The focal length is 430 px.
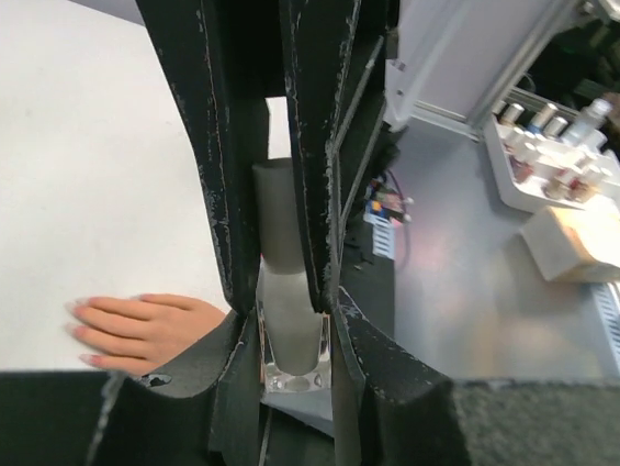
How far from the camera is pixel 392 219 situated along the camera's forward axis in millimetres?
627

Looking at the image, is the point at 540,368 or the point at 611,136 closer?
the point at 540,368

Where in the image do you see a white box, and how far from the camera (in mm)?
[585,246], 591 mm

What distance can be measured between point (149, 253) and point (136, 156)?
0.504 feet

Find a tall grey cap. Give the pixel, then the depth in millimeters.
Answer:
(275, 223), 112 millimeters

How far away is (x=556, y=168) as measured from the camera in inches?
29.87

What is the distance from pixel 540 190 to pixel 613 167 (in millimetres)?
183

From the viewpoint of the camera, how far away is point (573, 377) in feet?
1.813

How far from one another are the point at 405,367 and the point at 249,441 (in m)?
0.042

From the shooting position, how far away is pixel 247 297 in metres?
0.111

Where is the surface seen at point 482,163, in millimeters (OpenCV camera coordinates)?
(313, -126, 789)

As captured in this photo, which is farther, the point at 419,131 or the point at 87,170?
the point at 419,131

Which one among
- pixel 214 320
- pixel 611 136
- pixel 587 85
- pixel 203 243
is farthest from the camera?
pixel 587 85

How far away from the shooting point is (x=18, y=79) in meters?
0.581

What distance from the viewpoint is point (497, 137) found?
2.578 feet

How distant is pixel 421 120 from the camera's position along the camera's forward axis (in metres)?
0.816

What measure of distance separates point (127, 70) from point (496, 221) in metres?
0.626

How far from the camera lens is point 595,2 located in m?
1.650

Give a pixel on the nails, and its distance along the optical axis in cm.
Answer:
[71, 331], 40.5 cm

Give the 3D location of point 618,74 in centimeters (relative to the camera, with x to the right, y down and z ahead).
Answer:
(183.0, -94.0, 259.3)
